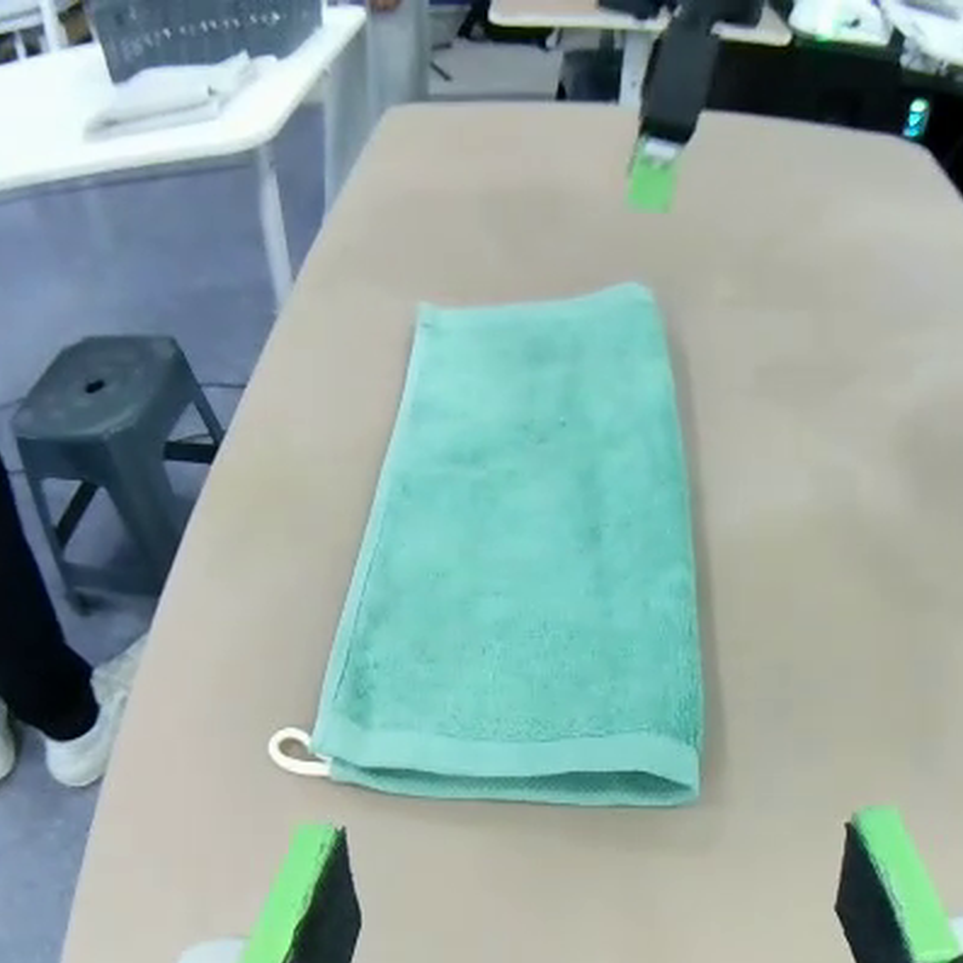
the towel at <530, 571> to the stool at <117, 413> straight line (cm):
107
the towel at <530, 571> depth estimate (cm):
45
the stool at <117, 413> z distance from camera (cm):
120
